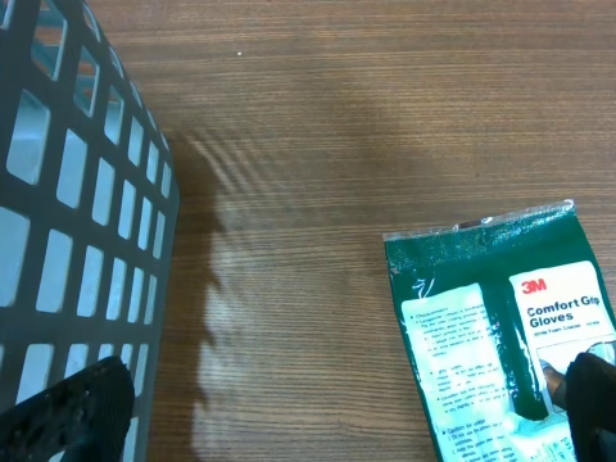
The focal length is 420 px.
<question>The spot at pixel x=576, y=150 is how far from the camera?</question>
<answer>Roughly 285 mm</answer>
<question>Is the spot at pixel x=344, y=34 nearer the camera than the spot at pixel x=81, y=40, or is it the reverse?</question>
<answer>The spot at pixel x=81, y=40</answer>
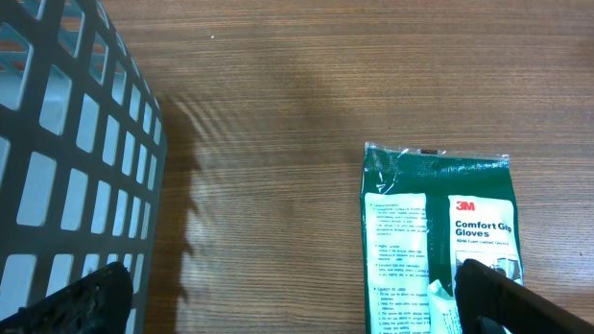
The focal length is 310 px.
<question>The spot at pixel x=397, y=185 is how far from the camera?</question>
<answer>Roughly 276 mm</answer>
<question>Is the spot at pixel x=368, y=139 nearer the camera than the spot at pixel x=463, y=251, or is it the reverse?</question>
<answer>The spot at pixel x=463, y=251</answer>
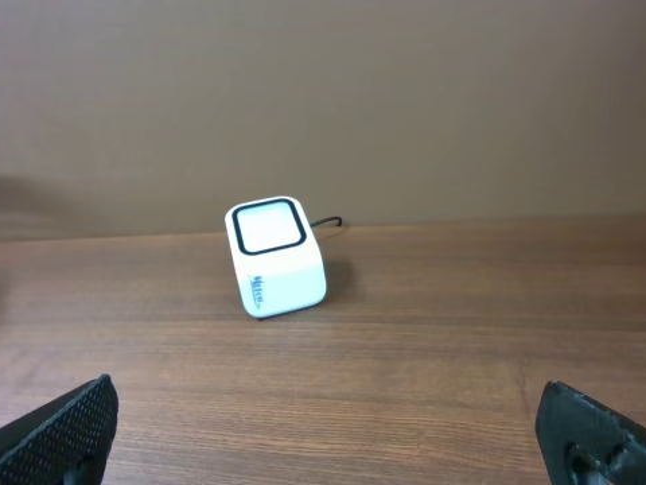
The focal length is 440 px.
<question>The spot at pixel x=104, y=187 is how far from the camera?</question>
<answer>Roughly 682 mm</answer>
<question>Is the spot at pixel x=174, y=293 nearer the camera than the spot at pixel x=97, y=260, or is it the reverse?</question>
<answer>The spot at pixel x=174, y=293</answer>
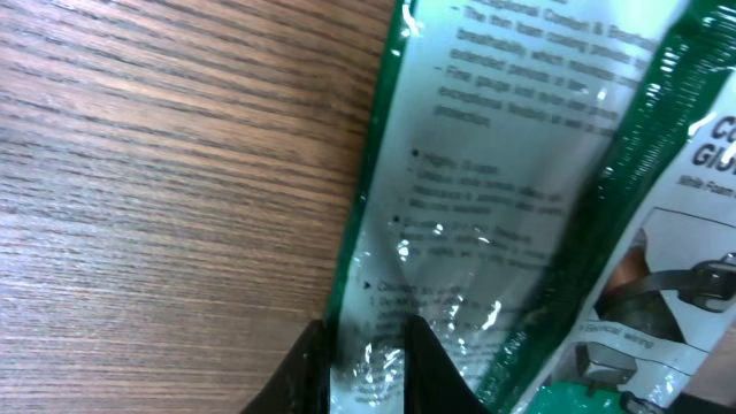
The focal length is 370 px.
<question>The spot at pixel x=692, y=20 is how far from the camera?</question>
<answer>Roughly 78 mm</answer>
